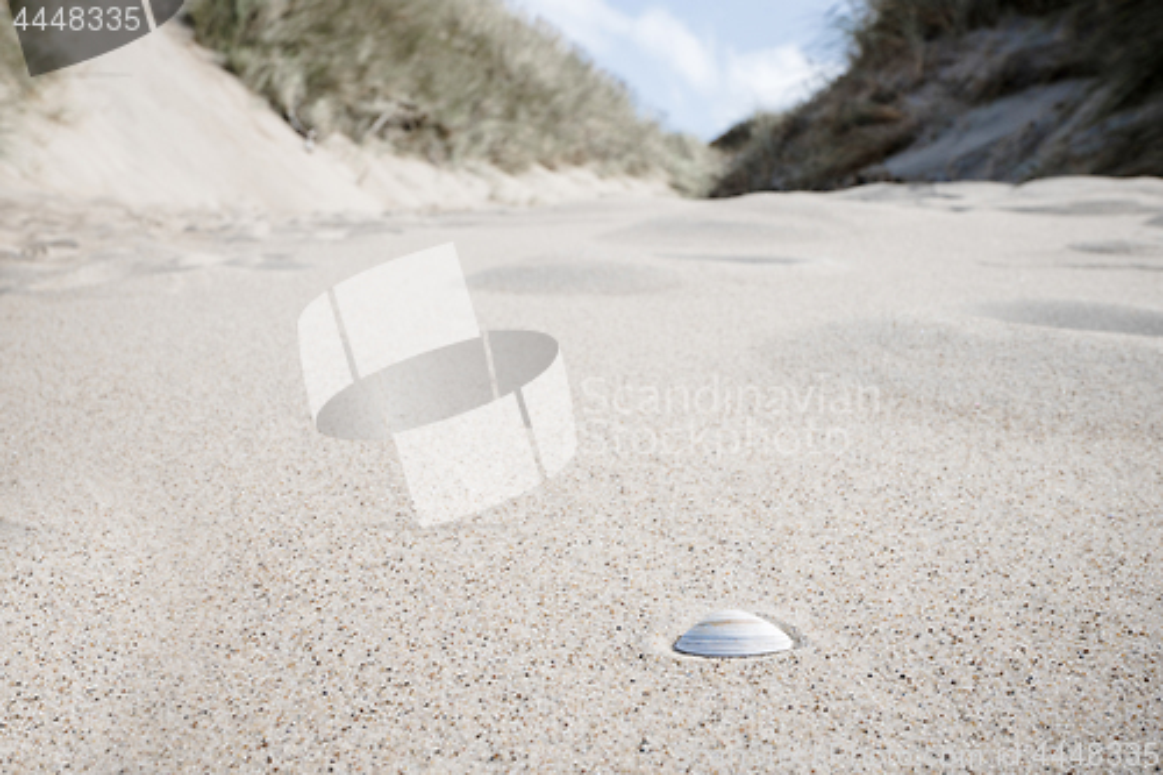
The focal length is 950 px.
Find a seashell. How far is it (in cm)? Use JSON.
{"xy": [733, 636], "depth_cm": 31.7}
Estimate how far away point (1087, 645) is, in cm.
31.5
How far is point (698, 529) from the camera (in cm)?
37.7
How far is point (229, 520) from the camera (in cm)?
38.7
